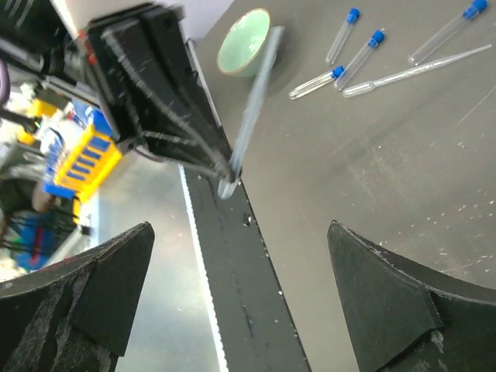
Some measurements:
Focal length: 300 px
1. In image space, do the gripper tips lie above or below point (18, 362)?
above
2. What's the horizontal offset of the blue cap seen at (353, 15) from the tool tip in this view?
right 15.4 cm
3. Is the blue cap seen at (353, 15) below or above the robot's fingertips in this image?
above
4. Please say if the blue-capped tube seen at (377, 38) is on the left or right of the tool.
right
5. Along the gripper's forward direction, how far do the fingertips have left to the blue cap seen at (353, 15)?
about 37.7 cm
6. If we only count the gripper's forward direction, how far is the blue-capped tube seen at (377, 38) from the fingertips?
about 31.4 cm
